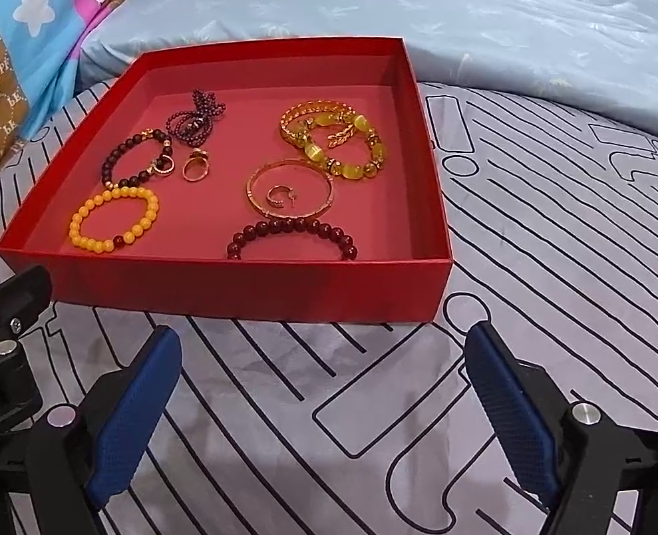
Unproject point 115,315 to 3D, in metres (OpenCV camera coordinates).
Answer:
(-0.118, 0.029, 0.207)

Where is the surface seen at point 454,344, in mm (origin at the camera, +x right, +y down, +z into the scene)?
(61, 38, 193)

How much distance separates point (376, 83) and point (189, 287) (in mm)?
252

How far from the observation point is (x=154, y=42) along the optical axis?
0.368 metres

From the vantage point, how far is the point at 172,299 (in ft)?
0.635

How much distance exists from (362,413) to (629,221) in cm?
22.3

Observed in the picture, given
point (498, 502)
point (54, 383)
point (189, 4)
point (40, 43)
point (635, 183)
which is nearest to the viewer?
point (498, 502)

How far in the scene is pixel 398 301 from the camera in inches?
7.17

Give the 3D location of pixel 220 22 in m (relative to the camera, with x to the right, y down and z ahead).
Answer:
(-0.114, -0.252, 0.364)

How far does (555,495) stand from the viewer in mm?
56

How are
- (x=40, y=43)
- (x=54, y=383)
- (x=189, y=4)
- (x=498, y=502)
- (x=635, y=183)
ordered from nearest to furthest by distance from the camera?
(x=498, y=502)
(x=54, y=383)
(x=635, y=183)
(x=40, y=43)
(x=189, y=4)

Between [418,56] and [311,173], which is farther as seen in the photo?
[418,56]

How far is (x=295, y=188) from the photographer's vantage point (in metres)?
0.262

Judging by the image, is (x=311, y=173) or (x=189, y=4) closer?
(x=311, y=173)

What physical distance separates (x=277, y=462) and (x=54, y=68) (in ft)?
1.530

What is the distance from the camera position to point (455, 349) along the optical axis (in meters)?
0.191

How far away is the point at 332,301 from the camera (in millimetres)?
185

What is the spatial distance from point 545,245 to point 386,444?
15.0 cm

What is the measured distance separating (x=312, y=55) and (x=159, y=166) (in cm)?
15.9

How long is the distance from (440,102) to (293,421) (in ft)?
0.892

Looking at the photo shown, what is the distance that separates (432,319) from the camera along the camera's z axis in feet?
0.643

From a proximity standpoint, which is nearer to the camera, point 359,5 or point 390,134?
point 390,134

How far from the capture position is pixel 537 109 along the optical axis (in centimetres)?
31.2
